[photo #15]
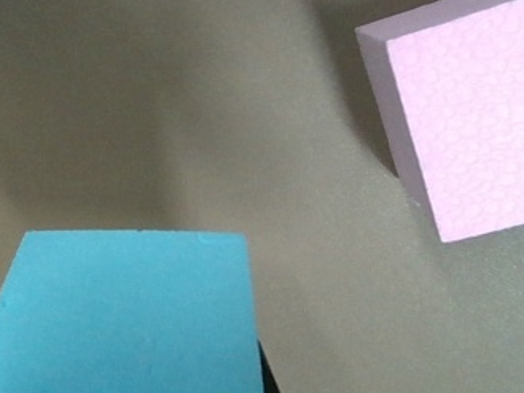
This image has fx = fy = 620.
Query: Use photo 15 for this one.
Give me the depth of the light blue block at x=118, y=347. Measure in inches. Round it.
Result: 5 in
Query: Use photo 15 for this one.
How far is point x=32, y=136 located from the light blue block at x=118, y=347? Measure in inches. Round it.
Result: 6 in
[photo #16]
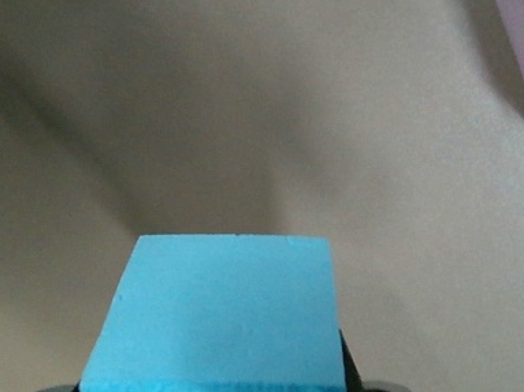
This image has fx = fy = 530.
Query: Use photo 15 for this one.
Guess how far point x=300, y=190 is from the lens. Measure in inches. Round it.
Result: 10 in
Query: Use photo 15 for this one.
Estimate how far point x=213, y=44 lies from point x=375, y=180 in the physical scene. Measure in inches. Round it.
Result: 3 in
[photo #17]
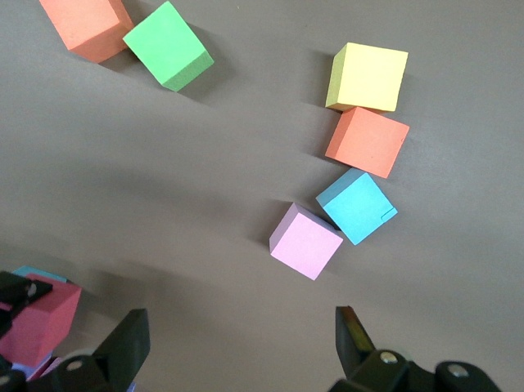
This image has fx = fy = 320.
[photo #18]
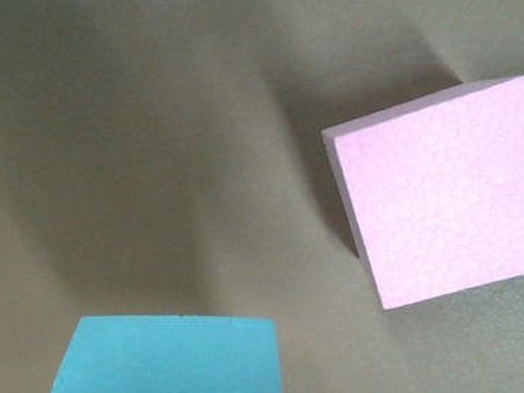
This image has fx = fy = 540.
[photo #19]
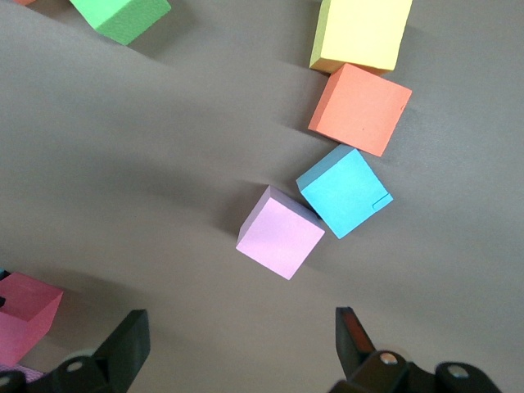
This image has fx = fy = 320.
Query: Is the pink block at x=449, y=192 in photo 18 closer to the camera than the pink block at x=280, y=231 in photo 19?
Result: yes
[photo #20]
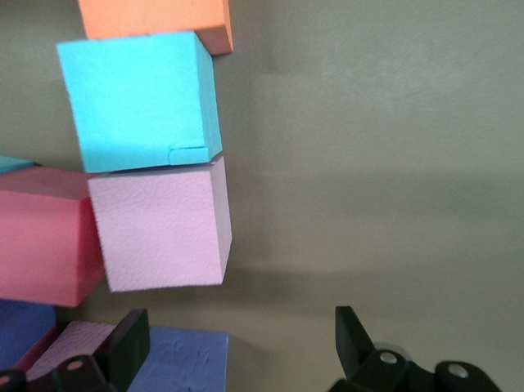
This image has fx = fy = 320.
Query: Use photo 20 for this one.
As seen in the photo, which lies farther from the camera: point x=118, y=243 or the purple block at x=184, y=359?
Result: the purple block at x=184, y=359
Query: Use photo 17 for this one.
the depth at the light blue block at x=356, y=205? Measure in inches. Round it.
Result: 14 in
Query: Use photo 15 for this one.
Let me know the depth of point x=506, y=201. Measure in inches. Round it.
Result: 7 in
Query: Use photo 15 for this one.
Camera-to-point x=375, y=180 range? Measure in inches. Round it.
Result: 10 in
